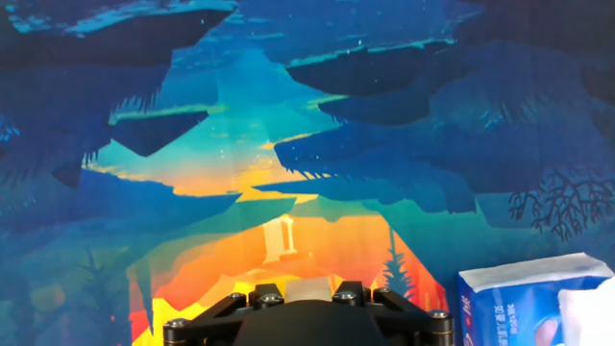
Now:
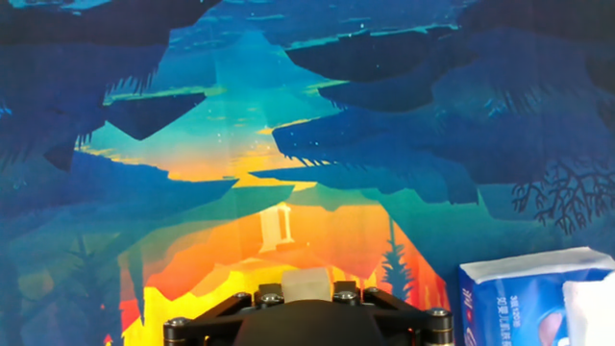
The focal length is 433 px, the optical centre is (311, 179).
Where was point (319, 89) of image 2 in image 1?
[319, 105]
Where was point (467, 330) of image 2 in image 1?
[466, 335]
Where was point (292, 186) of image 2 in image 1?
[294, 199]
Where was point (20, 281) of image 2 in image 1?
[32, 295]
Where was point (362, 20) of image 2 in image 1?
[360, 37]
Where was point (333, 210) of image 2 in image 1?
[335, 221]
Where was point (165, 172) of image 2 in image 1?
[171, 188]
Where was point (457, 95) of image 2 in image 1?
[454, 107]
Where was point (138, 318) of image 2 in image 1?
[148, 329]
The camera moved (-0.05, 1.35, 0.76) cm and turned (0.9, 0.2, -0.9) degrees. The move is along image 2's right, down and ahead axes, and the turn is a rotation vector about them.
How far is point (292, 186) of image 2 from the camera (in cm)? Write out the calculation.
In image 1: (294, 199)
Lens distortion: small
With the camera's turn undone = (294, 199) rotated by (-0.9, -0.2, 0.9) degrees = (292, 206)
Disparity in y = 206 - 186 = 20 px
Pixels from centre = 206 - 179 = 27 px
Depth = (focal length * move down - pixels from centre * move ahead) / disparity = (433 * 1.35 - 27 * 0.76) / 20 = (584.55 - 20.52) / 20 = 564.03 / 20 = 28.2 cm
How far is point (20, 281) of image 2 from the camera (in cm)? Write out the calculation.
In image 1: (32, 295)
Lens distortion: small
With the camera's turn undone = (32, 295) rotated by (-0.9, -0.2, 0.9) degrees = (27, 298)
Disparity in y = 298 - 281 = 17 px
Pixels from centre = 298 - 179 = 119 px
Depth = (focal length * move down - pixels from centre * move ahead) / disparity = (433 * 1.35 - 119 * 0.76) / 17 = (584.55 - 90.44) / 17 = 494.11 / 17 = 29.1 cm
